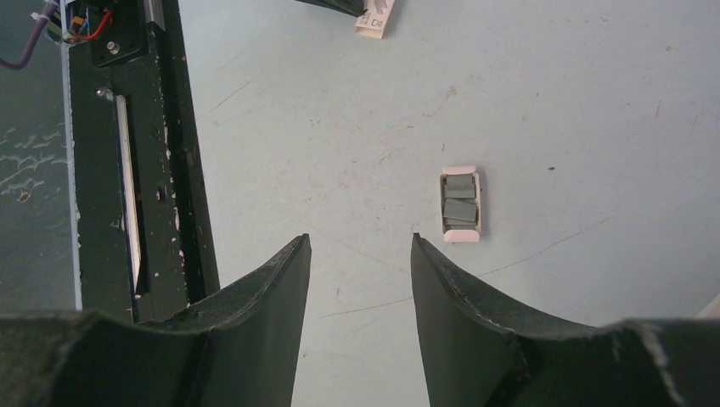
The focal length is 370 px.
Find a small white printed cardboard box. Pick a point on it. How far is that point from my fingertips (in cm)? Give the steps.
Where the fingertips would meet: pixel (359, 245), depth ≈ 14.9 cm
Small white printed cardboard box: pixel (453, 235), depth ≈ 30.5 cm
Ahead = object depth - fingertip depth = 30.5 - 14.9 = 15.6 cm
Right of the fingertips ≈ 7.7 cm
Down from the fingertips ≈ 1.0 cm
Distance = √(ahead² + right² + down²) = √(15.6² + 7.7² + 1.0²) = 17.4 cm
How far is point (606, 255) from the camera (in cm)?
29.6
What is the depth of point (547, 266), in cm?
30.3
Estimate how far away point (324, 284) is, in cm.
33.6
